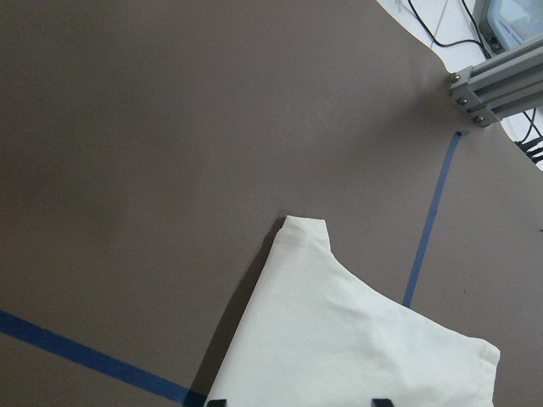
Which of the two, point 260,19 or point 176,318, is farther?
point 260,19

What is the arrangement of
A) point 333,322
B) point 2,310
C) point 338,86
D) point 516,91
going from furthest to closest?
point 516,91
point 338,86
point 333,322
point 2,310

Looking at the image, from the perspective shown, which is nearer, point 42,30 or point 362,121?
point 42,30

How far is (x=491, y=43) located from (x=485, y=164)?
0.365 m

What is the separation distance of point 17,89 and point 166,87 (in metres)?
0.092

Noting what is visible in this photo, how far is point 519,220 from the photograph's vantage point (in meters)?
0.479

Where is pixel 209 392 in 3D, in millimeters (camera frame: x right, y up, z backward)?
(-41, -125, -264)

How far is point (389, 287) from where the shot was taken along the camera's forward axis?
0.358 meters

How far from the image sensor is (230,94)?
307 millimetres

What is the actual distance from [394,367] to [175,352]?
198 mm

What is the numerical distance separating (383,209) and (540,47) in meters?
0.207

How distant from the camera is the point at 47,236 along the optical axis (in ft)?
0.762

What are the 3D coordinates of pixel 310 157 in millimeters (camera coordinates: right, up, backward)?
(33, 41, -337)

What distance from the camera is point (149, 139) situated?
0.888 ft

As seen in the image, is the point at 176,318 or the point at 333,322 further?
the point at 333,322

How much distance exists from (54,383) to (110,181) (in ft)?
0.403

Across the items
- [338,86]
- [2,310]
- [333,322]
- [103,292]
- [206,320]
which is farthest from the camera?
[338,86]

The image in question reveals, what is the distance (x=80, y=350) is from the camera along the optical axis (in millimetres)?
232

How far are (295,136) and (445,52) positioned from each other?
438 millimetres

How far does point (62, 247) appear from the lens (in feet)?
0.771

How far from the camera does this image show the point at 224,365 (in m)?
0.270

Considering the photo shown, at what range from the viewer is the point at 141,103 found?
0.891 ft

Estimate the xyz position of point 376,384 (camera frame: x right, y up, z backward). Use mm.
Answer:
(88, -151, -333)
